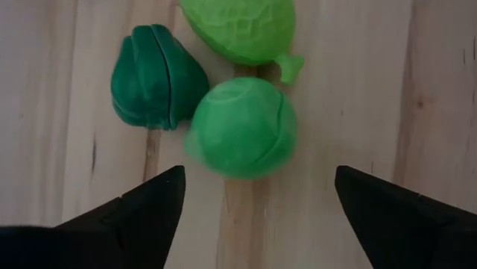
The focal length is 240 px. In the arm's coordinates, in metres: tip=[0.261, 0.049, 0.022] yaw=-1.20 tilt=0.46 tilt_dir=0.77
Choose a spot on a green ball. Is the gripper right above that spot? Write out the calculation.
Green ball: pixel (241, 137)
Going straight down, the gripper lands at: (262, 179)
Offset right in the image ≈ -0.007 m
Offset up in the image ≈ 0.019 m
Image right, in the arm's axes = (cos(yaw), sin(yaw)) = (cos(-1.20), sin(-1.20)) = (0.362, -0.932)
Image up, in the arm's axes = (-sin(yaw), cos(yaw)) = (0.932, 0.362)
Move = offset right × image right + offset up × image up = -0.007 × (0.362, -0.932) + 0.019 × (0.932, 0.362) = (0.015, 0.013) m
Goal = tip + move = (0.261, 0.049) + (0.015, 0.013) = (0.276, 0.062) m
Distance to move = √(0.015² + 0.013²) = 0.01985 m
Lined up (within 0.02 m)? 0.01985 < 0.02, so yes
